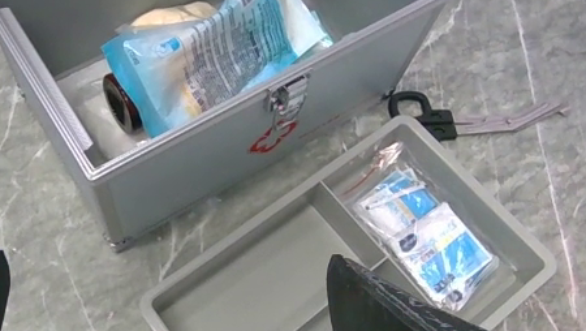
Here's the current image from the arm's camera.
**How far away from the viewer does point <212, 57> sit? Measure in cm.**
38.4 centimeters, roughly.

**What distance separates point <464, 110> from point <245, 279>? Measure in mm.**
It comes to 228 millimeters.

